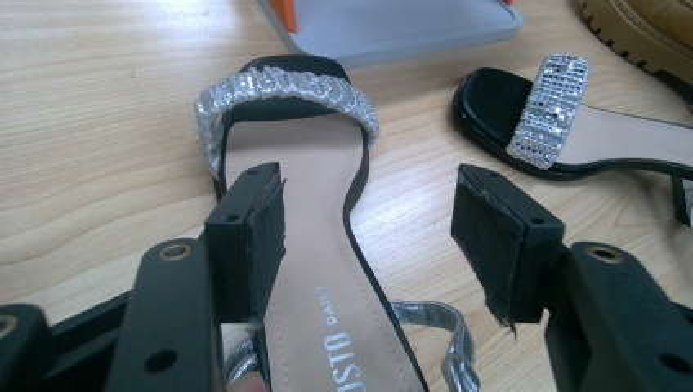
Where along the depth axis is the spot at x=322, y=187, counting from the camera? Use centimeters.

18 cm

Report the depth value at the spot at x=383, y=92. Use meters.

0.26 m

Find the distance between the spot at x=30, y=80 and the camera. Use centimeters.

19 cm

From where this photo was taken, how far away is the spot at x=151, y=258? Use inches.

3 in

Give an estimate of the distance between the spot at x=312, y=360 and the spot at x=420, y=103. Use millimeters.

201 mm

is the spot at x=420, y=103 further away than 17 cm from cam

Yes

